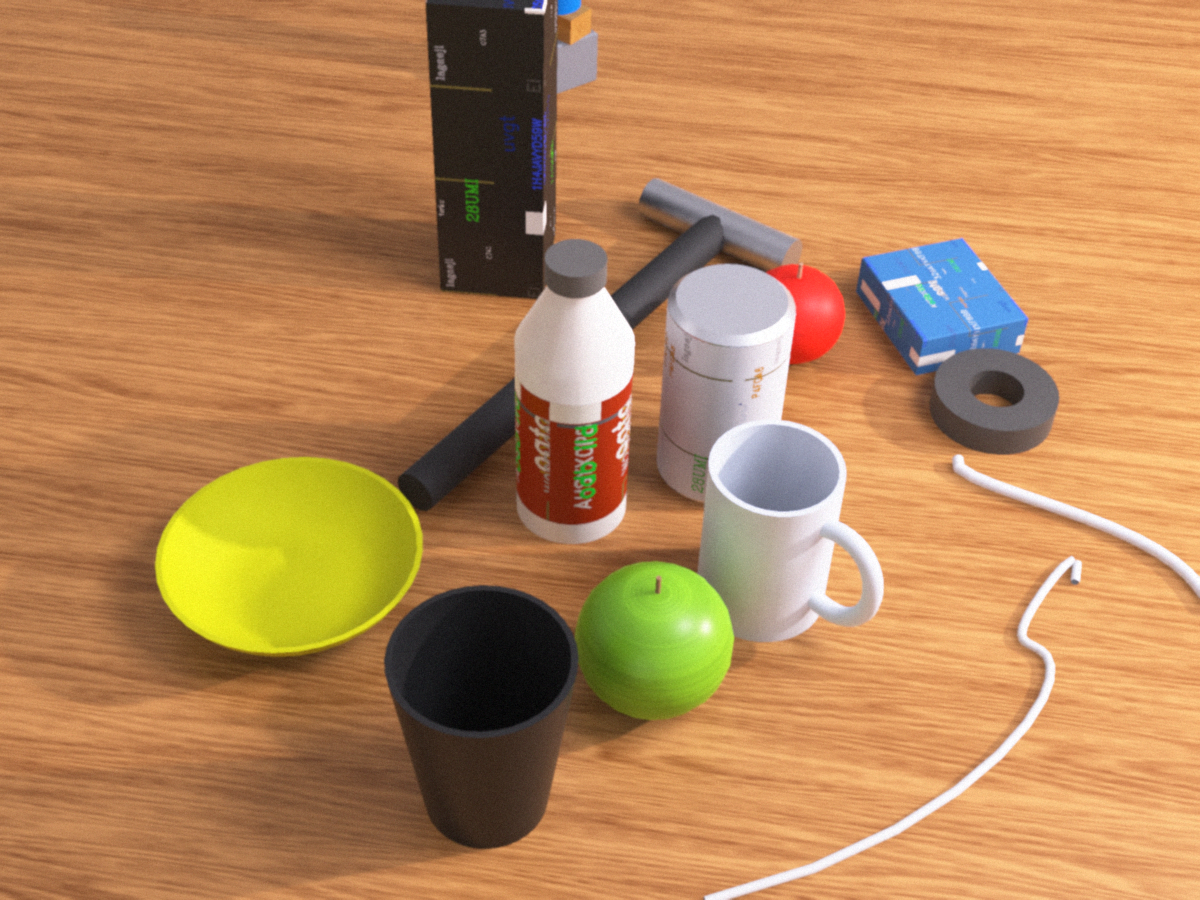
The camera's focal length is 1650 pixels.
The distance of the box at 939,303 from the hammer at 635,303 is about 184 millimetres.
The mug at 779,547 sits 792 millimetres from the camera.
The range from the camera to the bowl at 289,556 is 870 millimetres.
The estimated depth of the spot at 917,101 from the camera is 1213 millimetres.
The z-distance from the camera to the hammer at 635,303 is 999 millimetres.
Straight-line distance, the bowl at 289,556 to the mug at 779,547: 262 millimetres.
